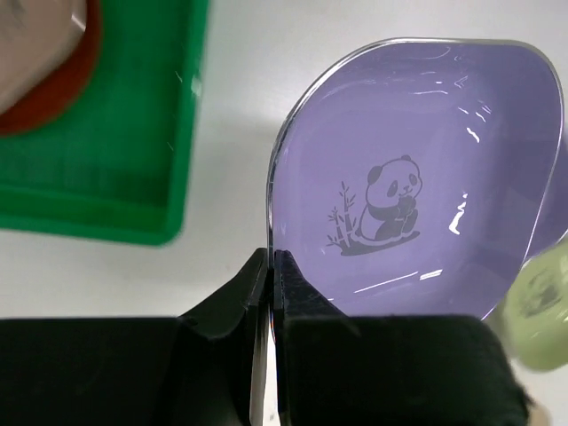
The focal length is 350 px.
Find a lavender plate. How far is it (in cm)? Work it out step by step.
Location: (414, 155)
Opposite edges: (269, 174), (549, 180)
Span in the image = √((549 − 269)² + (180 − 174)²) = 280 px
Physical span ≈ 13.3 cm
Distance = focal length × physical span ÷ span in the image = 350 × 13.3 ÷ 280 = 16.6 cm
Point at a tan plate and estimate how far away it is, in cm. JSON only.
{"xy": [42, 31], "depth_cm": 23.5}
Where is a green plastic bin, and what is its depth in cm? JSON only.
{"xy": [101, 173], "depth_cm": 27.8}
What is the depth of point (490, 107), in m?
0.16
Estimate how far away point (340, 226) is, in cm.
17.4
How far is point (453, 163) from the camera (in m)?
0.17
